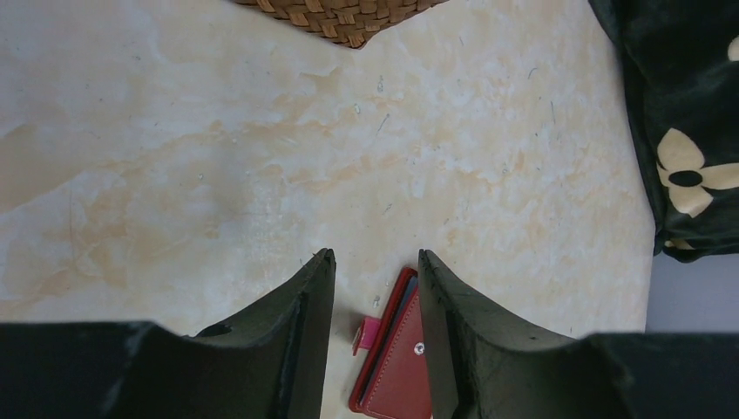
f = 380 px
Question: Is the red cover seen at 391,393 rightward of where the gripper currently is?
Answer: yes

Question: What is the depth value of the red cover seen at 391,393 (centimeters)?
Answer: 25.6

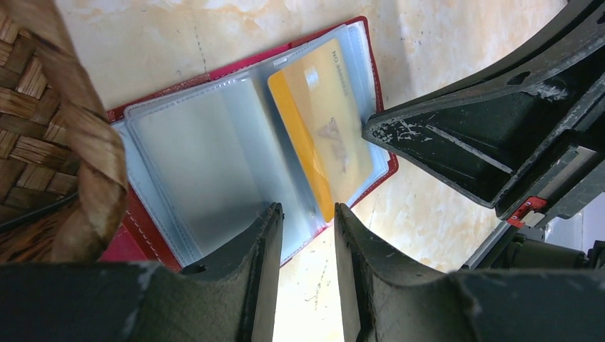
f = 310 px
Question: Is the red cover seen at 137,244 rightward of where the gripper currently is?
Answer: no

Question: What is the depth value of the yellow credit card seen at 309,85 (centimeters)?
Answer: 15.5

